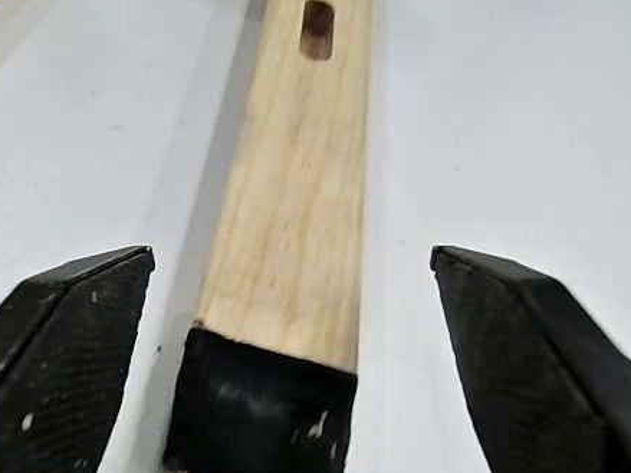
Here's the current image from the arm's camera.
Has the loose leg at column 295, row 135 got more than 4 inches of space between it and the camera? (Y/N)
Y
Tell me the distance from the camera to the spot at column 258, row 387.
3.7 inches
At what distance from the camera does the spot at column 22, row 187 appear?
4.6 inches
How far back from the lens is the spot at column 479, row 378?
3.1 inches
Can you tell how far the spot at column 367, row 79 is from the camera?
5.8 inches
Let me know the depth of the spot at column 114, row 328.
3.1 inches
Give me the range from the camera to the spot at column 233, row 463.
3.5 inches
